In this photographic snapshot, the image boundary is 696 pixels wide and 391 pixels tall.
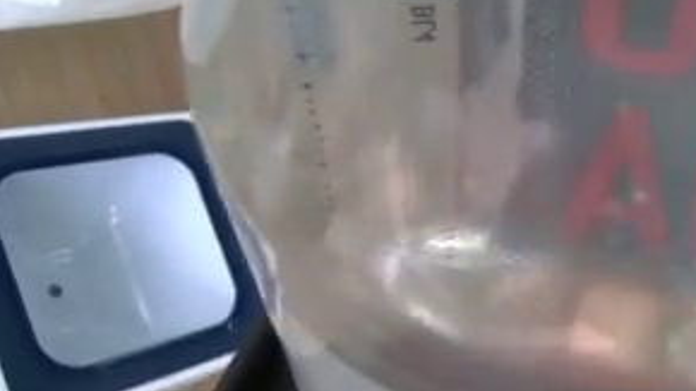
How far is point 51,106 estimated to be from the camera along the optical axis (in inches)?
13.26

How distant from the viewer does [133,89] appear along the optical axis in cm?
36.6

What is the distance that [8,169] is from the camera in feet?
0.857

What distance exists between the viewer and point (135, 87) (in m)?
0.368
